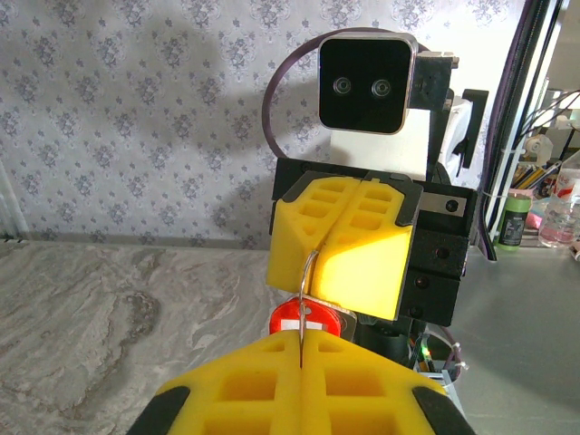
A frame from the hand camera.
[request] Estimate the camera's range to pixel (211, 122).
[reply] 67.6 centimeters or so.
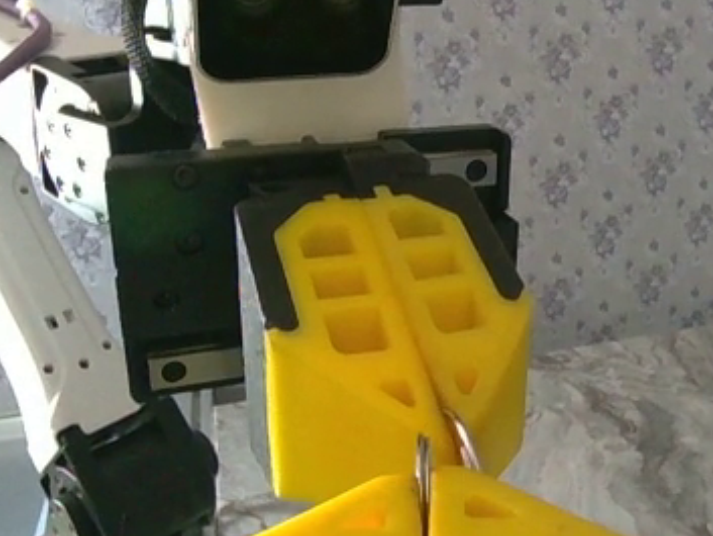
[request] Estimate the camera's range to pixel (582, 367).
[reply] 77.0 centimeters or so.
